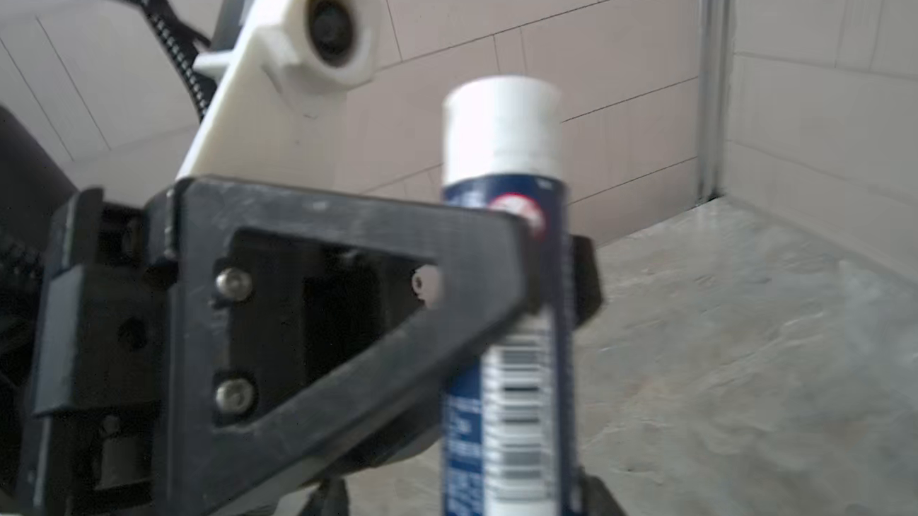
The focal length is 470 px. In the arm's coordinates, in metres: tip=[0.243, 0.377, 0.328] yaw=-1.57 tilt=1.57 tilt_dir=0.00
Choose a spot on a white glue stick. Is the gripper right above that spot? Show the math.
White glue stick: at (508, 443)
Going straight down, the gripper lands at: (452, 507)
Gap right in the image ≈ 0.014 m
Gap up in the image ≈ -0.008 m (as if seen from straight overhead; perspective puts the point's pixel above the landing spot)
Image right, in the arm's axes = (cos(yaw), sin(yaw)) = (cos(-1.57), sin(-1.57)) = (0.001, -1.000)
Image up, in the arm's axes = (-sin(yaw), cos(yaw)) = (1.000, 0.001)
Move = gap right × image right + gap up × image up = 0.014 × (0.001, -1.000) + (-0.008) × (1.000, 0.001) = (-0.008, -0.014) m
Target = tip + move = (0.243, 0.377) + (-0.008, -0.014) = (0.235, 0.363) m
Length of the move = √((-0.008)² + (-0.014)²) = 0.016 m
Lined up (within 0.02 m)? 0.016 < 0.02, so yes
